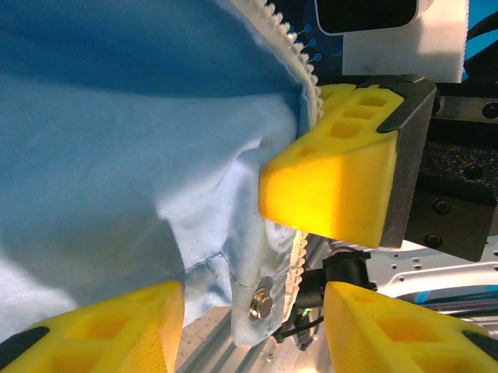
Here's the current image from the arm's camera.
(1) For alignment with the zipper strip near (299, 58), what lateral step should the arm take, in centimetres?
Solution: Right 1.3 cm.
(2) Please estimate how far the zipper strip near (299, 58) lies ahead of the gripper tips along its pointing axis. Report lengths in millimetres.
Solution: About 24 mm.
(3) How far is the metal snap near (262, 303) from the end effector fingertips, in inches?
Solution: About 0.2 in.
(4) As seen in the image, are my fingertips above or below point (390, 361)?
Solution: Above.
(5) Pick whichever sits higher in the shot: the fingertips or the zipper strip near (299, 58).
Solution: The zipper strip near (299, 58).
